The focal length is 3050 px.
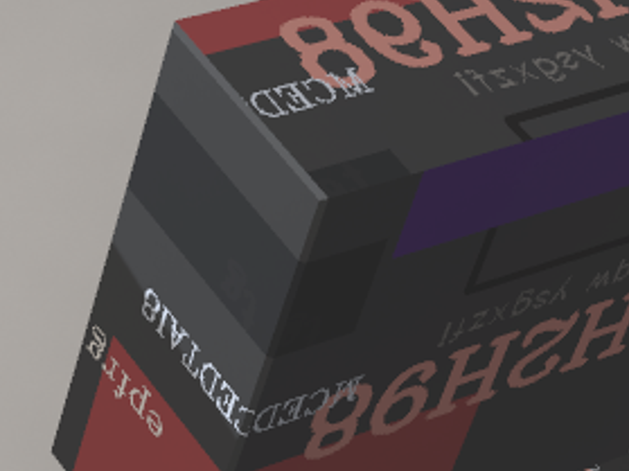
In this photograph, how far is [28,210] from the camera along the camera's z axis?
2.027 feet

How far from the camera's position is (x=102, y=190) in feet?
2.031

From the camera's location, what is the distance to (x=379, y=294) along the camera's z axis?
0.431m

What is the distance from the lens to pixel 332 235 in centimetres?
41.3
